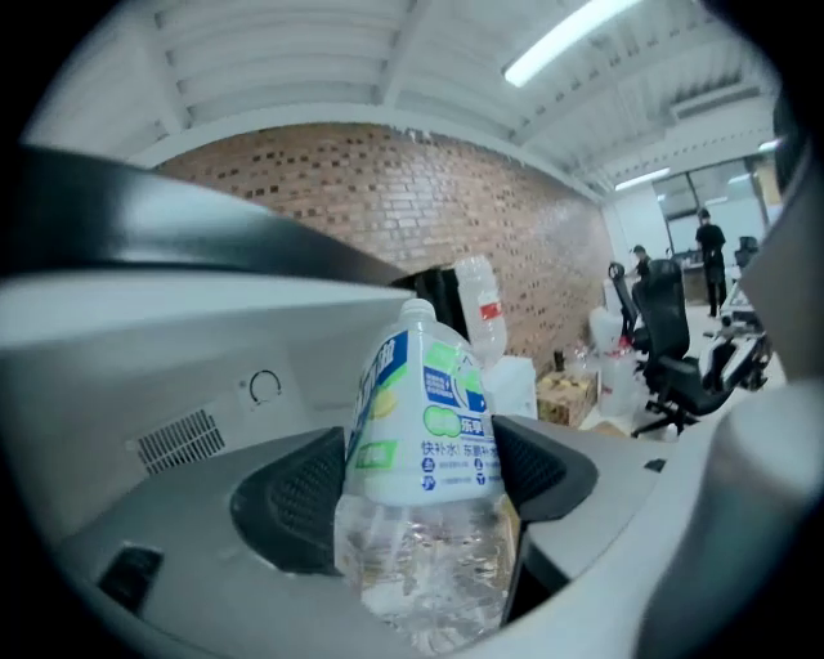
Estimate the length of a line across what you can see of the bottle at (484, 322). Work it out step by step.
Real size ≈ 45.1 cm
Opposite edges: (471, 256), (493, 364)
Size in the image = sqrt((493 - 471)^2 + (364 - 256)^2) = 110 px
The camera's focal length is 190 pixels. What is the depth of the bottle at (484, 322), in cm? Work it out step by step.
Distance from the camera = focal length * real size / size in the image = 190 * 45.1 / 110 = 77.9 cm
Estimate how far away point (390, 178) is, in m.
1.01
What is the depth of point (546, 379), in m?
1.54
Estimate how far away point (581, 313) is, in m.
2.04
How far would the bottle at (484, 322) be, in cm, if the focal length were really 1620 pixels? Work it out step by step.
Distance from the camera = focal length * real size / size in the image = 1620 * 45.1 / 110 = 664.2 cm
